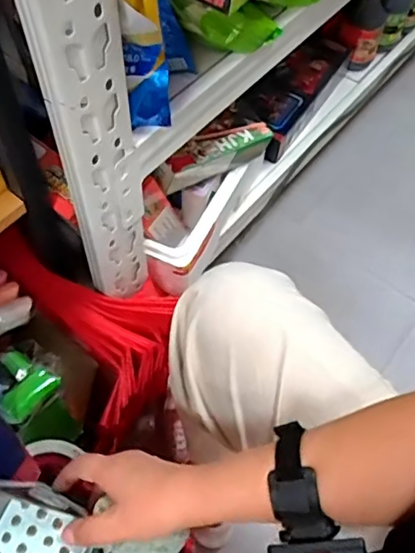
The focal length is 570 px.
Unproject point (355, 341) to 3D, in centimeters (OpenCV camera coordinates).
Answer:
(28.1, 12.1, 110.5)

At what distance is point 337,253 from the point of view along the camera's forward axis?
45.61 inches

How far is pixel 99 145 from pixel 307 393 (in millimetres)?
301

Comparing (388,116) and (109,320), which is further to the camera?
(388,116)

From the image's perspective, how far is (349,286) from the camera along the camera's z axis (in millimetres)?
1140

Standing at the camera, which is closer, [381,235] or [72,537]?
[72,537]

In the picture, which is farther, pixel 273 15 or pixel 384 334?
pixel 384 334

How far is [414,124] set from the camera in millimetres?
1285

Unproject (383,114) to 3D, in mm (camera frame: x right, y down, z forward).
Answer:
(396, -364, 1254)

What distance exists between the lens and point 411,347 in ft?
3.601

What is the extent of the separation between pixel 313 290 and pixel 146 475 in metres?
0.704

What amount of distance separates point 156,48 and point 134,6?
68 millimetres

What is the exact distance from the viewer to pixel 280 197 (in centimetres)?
115.0

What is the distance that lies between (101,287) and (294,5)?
43.5cm

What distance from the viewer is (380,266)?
45.68 inches

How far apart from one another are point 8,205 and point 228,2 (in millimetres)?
313

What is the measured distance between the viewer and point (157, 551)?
49.1 cm

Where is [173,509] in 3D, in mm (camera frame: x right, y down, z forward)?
(-26, 175, 455)

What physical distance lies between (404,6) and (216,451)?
3.091 feet

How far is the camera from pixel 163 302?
756mm

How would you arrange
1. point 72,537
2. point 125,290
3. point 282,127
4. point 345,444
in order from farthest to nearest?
point 282,127
point 125,290
point 72,537
point 345,444

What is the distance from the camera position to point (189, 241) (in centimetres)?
84.2

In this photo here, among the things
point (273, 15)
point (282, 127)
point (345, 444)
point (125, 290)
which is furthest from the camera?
point (282, 127)
